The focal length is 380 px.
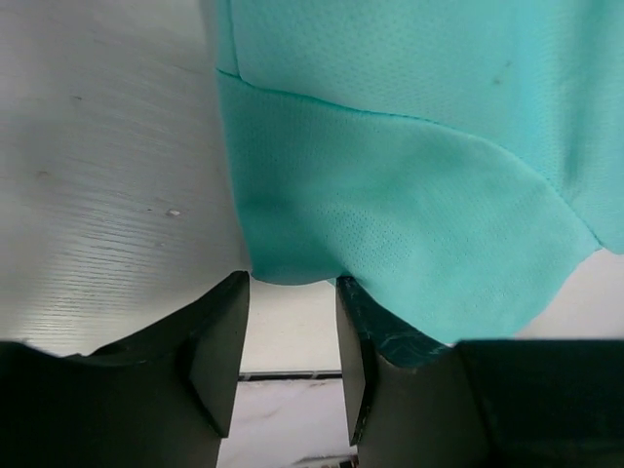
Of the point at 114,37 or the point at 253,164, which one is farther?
the point at 253,164

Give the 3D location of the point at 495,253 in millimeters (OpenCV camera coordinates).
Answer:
(82, 7, 163)

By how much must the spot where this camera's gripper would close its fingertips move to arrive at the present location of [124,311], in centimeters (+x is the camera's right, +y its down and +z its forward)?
(-6.8, 1.3, 0.6)

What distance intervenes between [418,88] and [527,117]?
42mm

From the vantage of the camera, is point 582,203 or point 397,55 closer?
point 397,55

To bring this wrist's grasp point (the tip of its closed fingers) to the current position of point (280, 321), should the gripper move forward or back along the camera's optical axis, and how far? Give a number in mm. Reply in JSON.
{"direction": "forward", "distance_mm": 45}

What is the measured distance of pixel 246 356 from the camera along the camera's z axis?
8.74 inches

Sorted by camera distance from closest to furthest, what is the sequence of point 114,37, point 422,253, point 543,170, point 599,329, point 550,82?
point 114,37 → point 550,82 → point 543,170 → point 422,253 → point 599,329

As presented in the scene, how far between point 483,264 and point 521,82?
0.276 feet

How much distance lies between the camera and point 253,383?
0.25m

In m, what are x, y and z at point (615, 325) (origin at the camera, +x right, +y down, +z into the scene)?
(0.298, 0.084, 0.363)

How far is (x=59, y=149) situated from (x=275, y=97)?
54mm

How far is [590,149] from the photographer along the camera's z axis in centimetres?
12.7

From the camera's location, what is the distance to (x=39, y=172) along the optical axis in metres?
0.10

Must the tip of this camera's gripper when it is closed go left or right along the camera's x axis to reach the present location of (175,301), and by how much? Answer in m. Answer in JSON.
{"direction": "left", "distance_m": 0.048}

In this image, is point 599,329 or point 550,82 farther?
point 599,329

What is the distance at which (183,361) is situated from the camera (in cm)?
7.3

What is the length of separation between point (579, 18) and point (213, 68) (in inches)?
3.59

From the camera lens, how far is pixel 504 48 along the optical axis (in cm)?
9.7

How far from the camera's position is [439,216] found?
5.59 inches

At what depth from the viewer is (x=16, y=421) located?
36mm

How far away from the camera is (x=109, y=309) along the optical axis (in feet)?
0.50

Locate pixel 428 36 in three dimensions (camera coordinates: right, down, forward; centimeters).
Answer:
(2.9, -4.8, 9.0)

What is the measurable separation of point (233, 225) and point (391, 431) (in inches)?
3.35

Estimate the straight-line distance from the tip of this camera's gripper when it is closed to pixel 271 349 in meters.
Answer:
0.09

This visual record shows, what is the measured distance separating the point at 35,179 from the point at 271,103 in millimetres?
64

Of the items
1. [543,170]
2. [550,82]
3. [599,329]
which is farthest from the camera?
[599,329]
